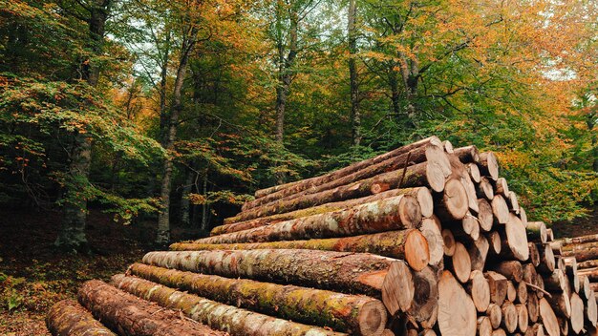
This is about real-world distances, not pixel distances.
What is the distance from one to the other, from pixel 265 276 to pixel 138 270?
15.3ft

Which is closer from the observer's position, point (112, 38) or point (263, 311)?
point (263, 311)

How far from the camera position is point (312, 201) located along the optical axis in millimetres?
6113

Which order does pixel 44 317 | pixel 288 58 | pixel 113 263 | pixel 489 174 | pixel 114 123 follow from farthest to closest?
pixel 288 58 → pixel 113 263 → pixel 114 123 → pixel 44 317 → pixel 489 174

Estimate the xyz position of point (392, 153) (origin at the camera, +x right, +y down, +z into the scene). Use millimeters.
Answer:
(1482, -236, 5215)

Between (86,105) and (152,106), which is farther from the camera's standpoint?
(152,106)

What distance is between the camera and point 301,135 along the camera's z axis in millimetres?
18406

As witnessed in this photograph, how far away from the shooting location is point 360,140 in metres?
17.0

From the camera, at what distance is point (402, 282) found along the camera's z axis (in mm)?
2701

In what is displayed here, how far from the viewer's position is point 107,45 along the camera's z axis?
10648 millimetres

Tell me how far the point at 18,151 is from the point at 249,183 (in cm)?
1032

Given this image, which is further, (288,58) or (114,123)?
(288,58)

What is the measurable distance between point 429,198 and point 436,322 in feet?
3.89

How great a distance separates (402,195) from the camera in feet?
10.7

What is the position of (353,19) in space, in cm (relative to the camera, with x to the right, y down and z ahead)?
(297, -804, 1775)

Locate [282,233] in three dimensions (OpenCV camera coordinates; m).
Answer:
(-0.26, 1.04, 5.19)

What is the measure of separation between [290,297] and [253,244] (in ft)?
8.15

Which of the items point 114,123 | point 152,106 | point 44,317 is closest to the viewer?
point 44,317

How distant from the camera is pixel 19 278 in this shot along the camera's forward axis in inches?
309

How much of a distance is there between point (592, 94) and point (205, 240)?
921 inches

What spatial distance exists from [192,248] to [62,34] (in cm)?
656

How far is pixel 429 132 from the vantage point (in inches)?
514

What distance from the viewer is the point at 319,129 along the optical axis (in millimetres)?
19719
